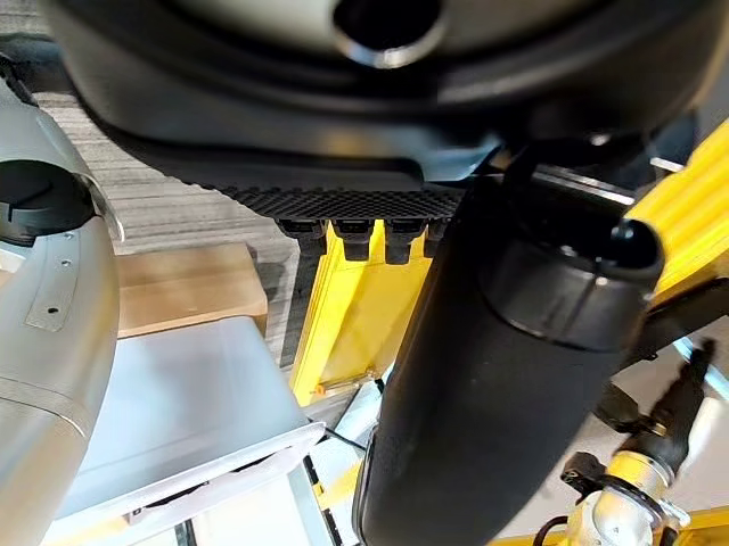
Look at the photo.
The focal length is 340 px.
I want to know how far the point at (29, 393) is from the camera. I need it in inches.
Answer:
8.2in
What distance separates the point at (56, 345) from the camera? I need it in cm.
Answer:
23.2cm
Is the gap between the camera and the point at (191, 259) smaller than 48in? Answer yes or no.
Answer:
yes
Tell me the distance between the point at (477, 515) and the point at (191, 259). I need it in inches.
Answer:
33.2in
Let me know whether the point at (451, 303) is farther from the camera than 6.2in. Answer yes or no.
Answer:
no
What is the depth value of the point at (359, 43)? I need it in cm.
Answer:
4.4cm
